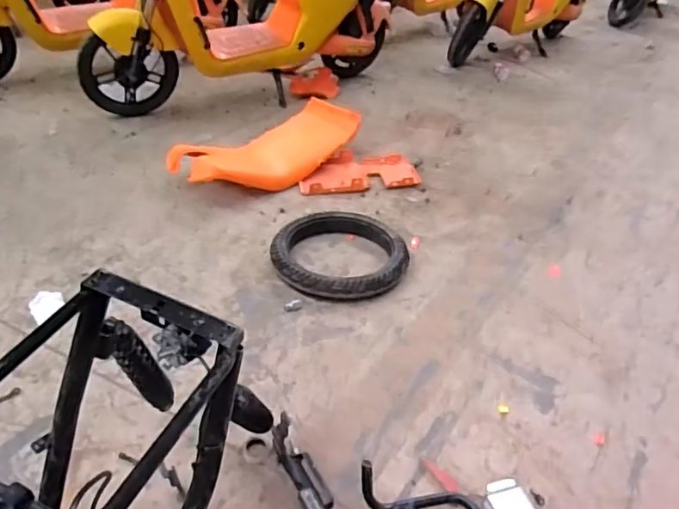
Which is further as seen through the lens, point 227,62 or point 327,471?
point 227,62

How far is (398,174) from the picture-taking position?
1922mm

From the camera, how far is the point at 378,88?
2.723m

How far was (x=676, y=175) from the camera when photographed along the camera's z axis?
2.017 meters

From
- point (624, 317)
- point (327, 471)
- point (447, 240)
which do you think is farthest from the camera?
point (447, 240)

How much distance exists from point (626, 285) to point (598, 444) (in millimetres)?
587

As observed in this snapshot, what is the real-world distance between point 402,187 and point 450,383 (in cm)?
87.7

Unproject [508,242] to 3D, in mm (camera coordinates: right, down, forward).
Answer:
(504, -37, 1643)

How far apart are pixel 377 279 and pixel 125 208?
832 millimetres

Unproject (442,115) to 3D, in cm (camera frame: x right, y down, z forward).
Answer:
(46.4, -62.5, 247.4)

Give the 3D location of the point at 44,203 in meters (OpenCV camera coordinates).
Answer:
(-0.903, -0.157, 1.683)

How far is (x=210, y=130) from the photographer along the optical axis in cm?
223.7

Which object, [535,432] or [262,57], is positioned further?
[262,57]

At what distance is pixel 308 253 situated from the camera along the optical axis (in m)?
1.533

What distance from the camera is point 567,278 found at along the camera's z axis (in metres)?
1.512

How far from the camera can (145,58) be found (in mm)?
2158

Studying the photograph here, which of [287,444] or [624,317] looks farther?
[624,317]

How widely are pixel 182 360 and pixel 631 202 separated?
1.672 m

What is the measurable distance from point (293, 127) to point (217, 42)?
60.8 cm

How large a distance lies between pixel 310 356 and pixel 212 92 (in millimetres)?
1666

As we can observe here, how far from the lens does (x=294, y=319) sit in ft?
4.348

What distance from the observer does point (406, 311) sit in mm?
1371

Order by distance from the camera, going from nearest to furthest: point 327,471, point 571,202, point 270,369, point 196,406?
point 196,406, point 327,471, point 270,369, point 571,202
